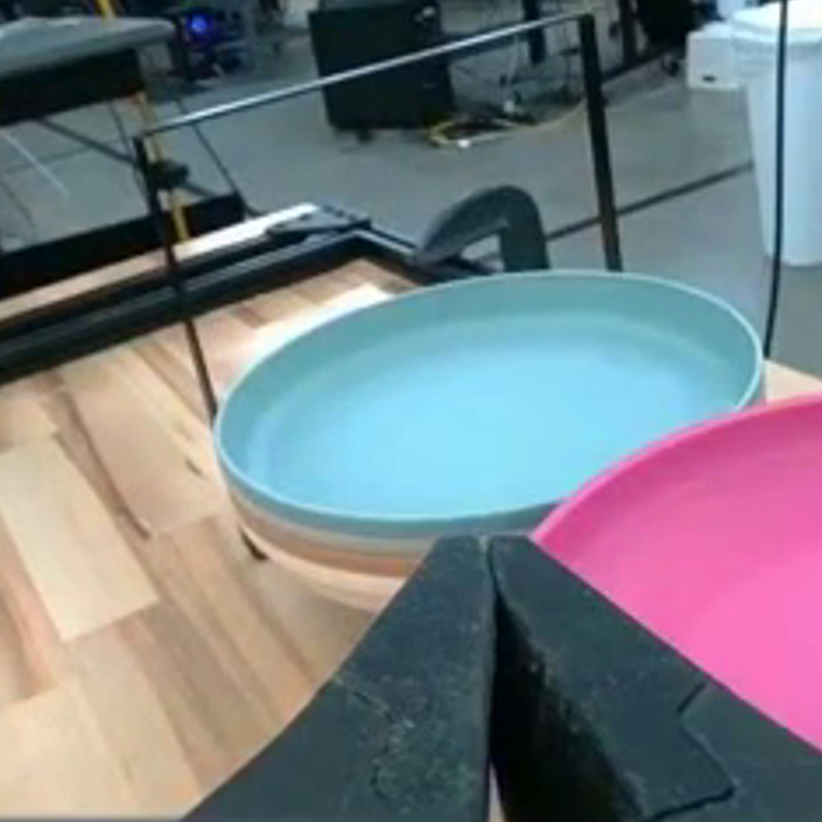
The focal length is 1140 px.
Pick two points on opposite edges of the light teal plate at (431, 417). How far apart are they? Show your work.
Actual size: about 18.8 cm
Opposite edges: (220, 424), (760, 384)
Size in pixels = sqrt((760 - 220)^2 + (424 - 384)^2) = 541 px
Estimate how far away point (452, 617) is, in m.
0.086
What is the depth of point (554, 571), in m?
0.096
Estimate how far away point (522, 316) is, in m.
0.482
